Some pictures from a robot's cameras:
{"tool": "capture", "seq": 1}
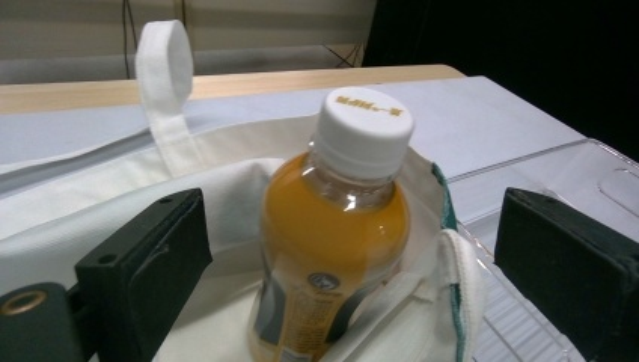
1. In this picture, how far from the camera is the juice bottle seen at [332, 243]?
0.107 m.
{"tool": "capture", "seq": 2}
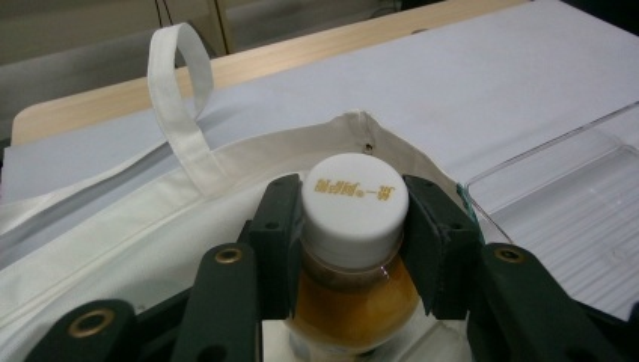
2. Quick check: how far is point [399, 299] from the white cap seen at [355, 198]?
0.032 m.
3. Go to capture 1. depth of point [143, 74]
0.221 m.
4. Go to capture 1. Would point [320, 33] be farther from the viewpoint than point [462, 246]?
Yes.
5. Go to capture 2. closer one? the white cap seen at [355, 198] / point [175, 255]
The white cap seen at [355, 198].
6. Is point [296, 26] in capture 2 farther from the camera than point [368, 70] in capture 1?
Yes.
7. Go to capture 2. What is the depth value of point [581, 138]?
0.338 m.
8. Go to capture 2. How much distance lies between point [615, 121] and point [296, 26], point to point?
1.537 m.
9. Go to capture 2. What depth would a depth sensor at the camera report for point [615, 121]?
0.355 m.
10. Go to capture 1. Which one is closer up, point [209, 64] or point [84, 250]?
Point [84, 250].
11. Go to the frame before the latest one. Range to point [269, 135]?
0.225 m.
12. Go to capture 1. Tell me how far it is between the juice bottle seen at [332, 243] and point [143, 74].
0.192 m.
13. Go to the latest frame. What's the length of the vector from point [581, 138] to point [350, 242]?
0.371 m.
